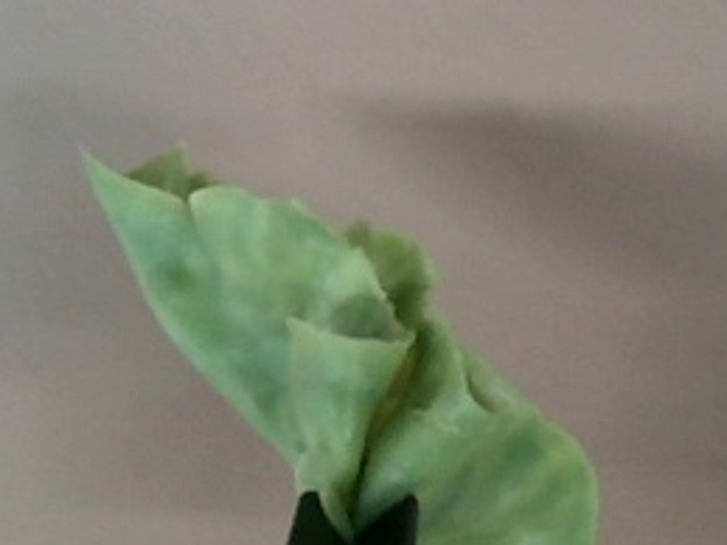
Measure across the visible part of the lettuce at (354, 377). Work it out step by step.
Actual size ≈ 3.1 cm
Opposite edges: (275, 445), (431, 312)
Apparent size = sqrt((431 - 275)^2 + (445 - 312)^2) = 205 px
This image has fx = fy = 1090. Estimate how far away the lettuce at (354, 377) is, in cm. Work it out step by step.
Depth = focal length * actual size / apparent size = 1090 * 3.1 / 205 = 16.5 cm
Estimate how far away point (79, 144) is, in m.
0.280
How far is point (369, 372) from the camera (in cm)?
15.5
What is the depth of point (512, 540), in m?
0.167
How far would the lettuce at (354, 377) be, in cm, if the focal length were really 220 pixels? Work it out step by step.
Depth = focal length * actual size / apparent size = 220 * 3.1 / 205 = 3.3 cm
